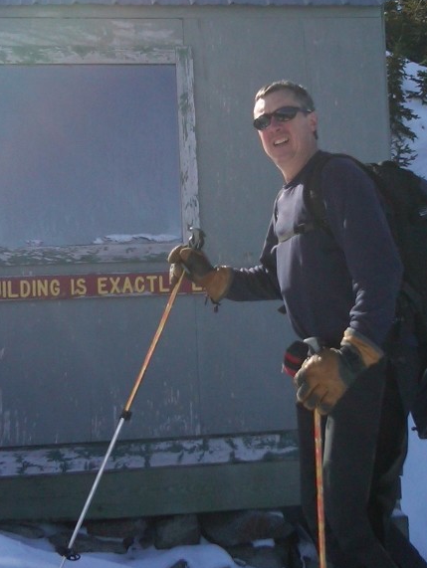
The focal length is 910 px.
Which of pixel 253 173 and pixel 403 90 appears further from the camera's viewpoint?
pixel 403 90

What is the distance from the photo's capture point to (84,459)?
5.37 metres

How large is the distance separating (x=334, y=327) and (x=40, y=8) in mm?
3342

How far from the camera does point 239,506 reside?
5.57 m

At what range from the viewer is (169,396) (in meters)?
5.48

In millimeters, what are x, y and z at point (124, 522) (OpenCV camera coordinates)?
(-541, 1458, 5550)

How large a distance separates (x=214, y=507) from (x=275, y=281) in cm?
244

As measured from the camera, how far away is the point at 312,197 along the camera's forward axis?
118 inches

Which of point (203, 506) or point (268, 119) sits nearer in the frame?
point (268, 119)

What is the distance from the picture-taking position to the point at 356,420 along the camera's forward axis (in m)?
2.90

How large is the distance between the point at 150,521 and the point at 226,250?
69.0 inches

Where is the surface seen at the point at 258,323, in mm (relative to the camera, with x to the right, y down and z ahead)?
(275, 245, 5593)

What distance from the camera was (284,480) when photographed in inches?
221

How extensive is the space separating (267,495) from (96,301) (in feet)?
5.23

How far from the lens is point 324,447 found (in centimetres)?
298

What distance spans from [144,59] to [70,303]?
1550 mm

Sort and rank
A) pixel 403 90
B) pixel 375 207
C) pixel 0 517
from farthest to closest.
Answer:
1. pixel 403 90
2. pixel 0 517
3. pixel 375 207

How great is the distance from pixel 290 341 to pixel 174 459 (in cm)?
100

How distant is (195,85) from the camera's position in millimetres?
5584

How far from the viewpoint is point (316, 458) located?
9.82 ft

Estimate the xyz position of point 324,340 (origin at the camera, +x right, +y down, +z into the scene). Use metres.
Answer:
(0.37, 0.19, 2.99)

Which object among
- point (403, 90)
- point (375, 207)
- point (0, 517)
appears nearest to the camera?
point (375, 207)

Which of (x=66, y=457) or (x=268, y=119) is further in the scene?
(x=66, y=457)
